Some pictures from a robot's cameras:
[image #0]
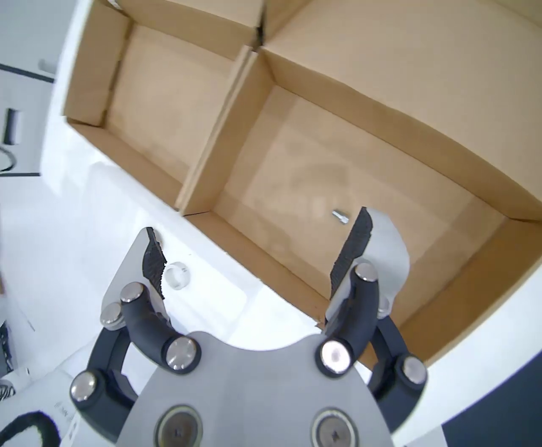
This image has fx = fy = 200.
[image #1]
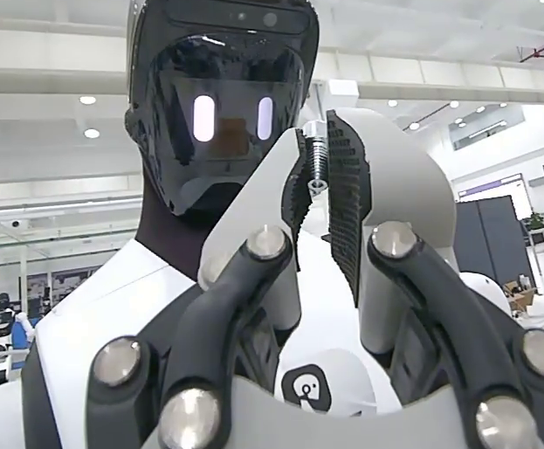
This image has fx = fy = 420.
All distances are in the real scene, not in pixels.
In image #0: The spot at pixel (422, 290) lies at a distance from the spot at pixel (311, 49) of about 29cm.
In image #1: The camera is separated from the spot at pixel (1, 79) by 436cm.
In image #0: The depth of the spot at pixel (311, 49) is 19cm.
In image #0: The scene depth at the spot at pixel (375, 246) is 9cm.
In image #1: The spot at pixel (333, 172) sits 12cm from the camera.
